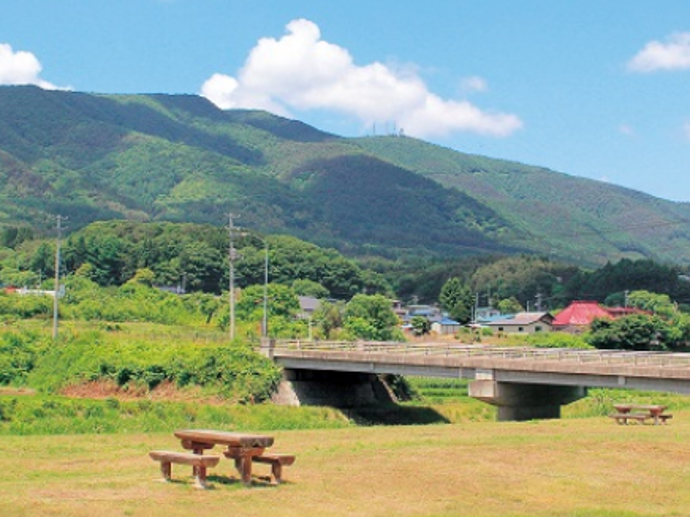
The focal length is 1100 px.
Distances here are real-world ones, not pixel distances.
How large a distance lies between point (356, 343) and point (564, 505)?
45.3m

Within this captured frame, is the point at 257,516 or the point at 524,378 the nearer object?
the point at 257,516

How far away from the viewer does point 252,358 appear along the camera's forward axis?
215 feet

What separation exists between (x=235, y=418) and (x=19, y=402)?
386 inches

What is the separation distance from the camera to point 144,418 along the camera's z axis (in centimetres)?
4743

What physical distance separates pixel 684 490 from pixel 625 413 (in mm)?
16194

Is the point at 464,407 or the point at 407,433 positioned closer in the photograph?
the point at 407,433

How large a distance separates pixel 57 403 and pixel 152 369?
14.0 m

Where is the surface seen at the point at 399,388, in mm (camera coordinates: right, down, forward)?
(3550, 8485, 72468)

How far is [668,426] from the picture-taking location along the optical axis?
35.7 metres

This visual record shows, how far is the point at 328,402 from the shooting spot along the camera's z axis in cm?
6822

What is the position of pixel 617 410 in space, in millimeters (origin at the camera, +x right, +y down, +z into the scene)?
(9408, 5232, 38571)

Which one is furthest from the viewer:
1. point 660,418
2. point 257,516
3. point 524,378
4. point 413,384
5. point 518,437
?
point 413,384

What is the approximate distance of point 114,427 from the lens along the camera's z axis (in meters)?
43.2

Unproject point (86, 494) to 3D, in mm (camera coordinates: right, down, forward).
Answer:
(-4881, 4445, 20701)

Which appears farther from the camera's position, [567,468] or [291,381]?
[291,381]

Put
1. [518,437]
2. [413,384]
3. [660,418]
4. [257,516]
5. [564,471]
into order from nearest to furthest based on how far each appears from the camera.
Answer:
[257,516] → [564,471] → [518,437] → [660,418] → [413,384]

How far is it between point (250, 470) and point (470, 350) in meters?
39.5

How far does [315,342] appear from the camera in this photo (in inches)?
2718

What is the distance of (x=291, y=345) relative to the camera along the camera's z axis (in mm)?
68663

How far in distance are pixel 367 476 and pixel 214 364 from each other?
1616 inches

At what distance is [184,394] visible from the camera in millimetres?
61790

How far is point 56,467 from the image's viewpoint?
25.3 meters
